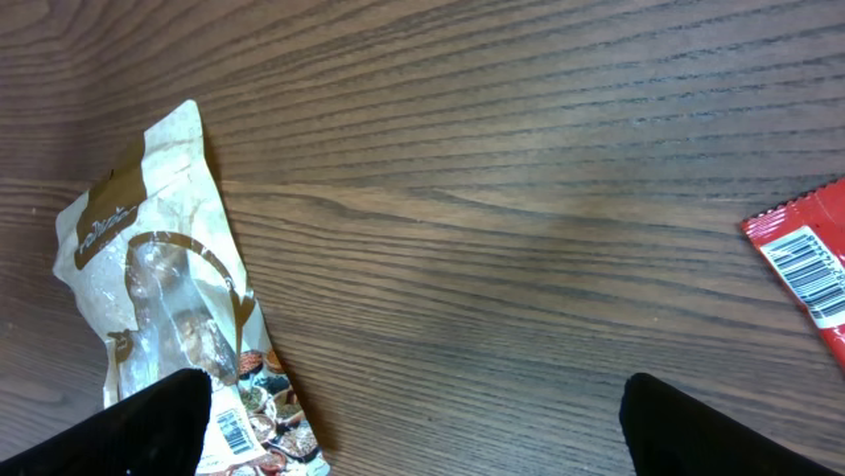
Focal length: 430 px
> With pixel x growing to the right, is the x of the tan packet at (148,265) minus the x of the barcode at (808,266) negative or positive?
Negative.
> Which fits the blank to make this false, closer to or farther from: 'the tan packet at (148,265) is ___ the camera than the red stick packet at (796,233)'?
Closer to.
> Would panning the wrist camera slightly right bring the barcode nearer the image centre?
Yes.
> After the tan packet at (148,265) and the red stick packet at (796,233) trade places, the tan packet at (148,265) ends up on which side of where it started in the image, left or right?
Right.
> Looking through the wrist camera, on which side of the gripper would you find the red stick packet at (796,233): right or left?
Right.
